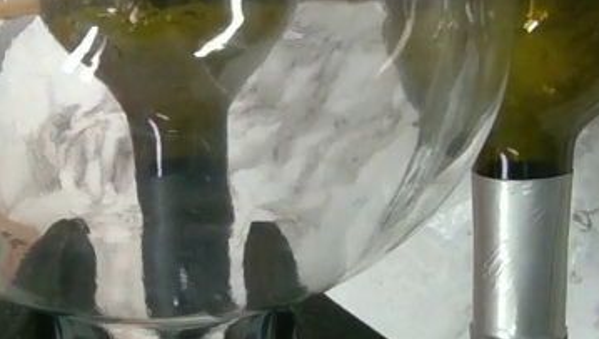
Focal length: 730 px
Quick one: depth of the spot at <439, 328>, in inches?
About 13.9 inches.

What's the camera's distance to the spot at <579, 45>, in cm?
Its depth is about 20.1 centimeters.

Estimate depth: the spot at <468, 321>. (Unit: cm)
It's 34.4 centimeters away.

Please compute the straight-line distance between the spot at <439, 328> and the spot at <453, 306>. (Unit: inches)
Around 0.5 inches.

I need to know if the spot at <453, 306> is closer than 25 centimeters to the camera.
no

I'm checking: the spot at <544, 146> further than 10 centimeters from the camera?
yes

